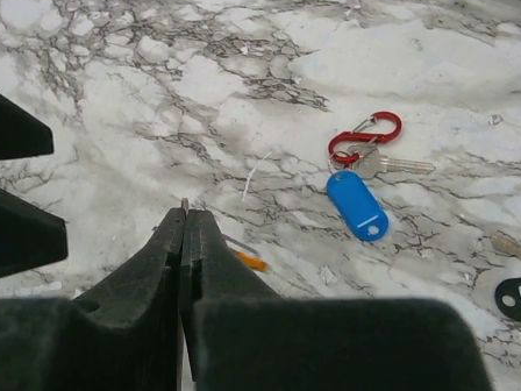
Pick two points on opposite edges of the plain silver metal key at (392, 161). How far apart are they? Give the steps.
Physical size ≈ 4.1 cm
Opposite edges: (356, 161), (425, 161)
Apparent size = 425 - 356 = 69 px
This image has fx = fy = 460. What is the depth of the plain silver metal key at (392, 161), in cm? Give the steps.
Distance from the camera = focal length * physical size / apparent size = 460 * 4.1 / 69 = 27.3 cm
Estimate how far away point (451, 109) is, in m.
0.295
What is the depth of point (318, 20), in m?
0.366
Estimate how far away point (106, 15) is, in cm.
44.3
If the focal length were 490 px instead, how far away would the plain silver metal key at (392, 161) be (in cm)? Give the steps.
Distance from the camera = focal length * physical size / apparent size = 490 * 4.1 / 69 = 29.1 cm
